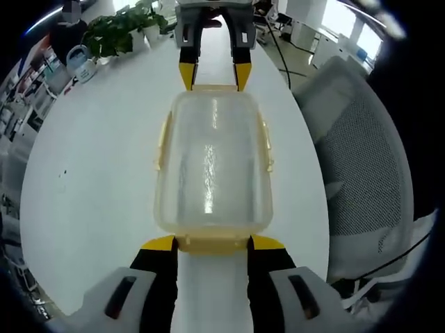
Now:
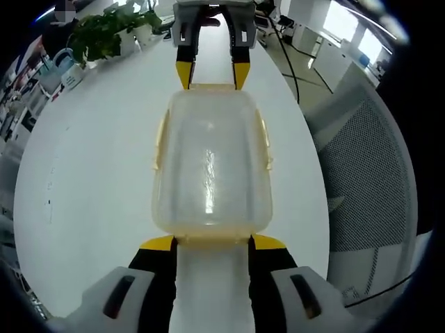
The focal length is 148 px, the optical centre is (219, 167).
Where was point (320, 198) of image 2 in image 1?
[310, 154]
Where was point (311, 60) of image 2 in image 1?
[311, 56]
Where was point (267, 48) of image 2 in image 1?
[265, 46]
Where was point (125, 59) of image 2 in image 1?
[136, 55]
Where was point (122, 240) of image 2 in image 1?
[137, 191]
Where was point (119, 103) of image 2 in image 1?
[135, 89]
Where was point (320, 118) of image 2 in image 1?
[305, 94]
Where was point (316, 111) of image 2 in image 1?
[301, 89]
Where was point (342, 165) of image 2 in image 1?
[328, 130]
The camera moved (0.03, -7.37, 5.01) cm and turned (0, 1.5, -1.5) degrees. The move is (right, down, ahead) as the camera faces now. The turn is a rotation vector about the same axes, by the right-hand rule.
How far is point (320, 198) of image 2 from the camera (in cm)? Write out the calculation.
Same point in image 1: (310, 154)
Lens distortion: too large to triangulate
Depth ≈ 20.1 cm
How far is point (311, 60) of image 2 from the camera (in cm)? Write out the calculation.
Same point in image 1: (311, 56)
Lens distortion: too large to triangulate
Depth ≈ 194.9 cm
